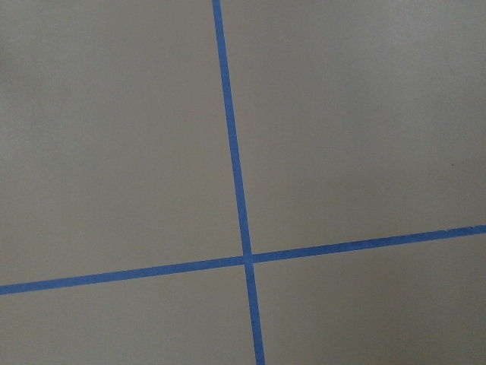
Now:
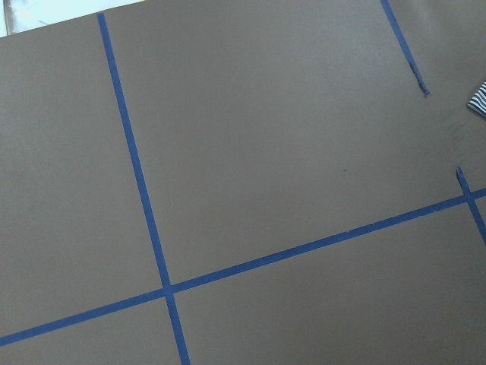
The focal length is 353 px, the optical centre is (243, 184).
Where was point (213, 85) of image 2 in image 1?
[323, 48]
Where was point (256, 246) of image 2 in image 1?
[346, 229]
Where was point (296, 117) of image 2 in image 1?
[409, 98]
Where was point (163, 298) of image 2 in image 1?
[242, 266]
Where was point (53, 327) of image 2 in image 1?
[124, 276]
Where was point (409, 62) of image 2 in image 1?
out of view
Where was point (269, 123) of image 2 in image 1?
[379, 100]
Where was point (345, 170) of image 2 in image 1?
[453, 165]
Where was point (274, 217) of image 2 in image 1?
[370, 201]
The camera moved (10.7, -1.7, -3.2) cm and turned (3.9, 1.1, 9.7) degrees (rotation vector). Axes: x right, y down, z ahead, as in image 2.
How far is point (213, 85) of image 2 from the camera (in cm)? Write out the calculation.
Same point in image 1: (323, 48)
Lens distortion: small
With the camera's turn undone = (323, 48) rotated by (-3.9, -1.1, -9.7) degrees = (293, 65)
Disparity in x = 293 - 213 = 80 px
Pixels from centre = 293 - 243 = 50 px
Depth = (focal length * move right - pixels from centre * move ahead) / disparity = (353 * 10.7 - 50 * (-3.2)) / 80 = (3777.1 - (-160)) / 80 = 3937.1 / 80 = 49.2 cm
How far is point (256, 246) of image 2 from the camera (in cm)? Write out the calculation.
Same point in image 1: (346, 229)
Lens distortion: small
With the camera's turn undone = (346, 229) rotated by (-3.9, -1.1, -9.7) degrees = (348, 236)
Disparity in x = 348 - 256 = 92 px
Pixels from centre = 348 - 243 = 105 px
Depth = (focal length * move right - pixels from centre * move ahead) / disparity = (353 * 10.7 - 105 * (-3.2)) / 92 = (3777.1 - (-336)) / 92 = 4113.1 / 92 = 44.7 cm
